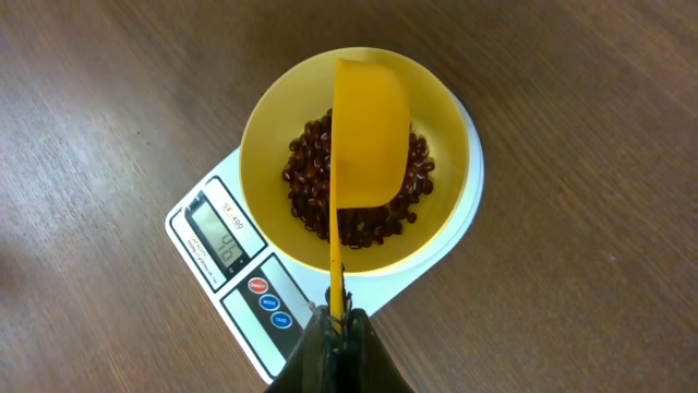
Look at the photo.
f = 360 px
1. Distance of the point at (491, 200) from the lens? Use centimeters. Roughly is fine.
25 cm.
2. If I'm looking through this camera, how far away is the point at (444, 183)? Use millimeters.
199 mm.
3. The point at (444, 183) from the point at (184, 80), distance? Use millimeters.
242 mm.
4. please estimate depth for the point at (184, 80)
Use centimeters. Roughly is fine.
31 cm.
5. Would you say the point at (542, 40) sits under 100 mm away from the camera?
No.
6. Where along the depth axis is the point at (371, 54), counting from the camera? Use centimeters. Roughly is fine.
19 cm.
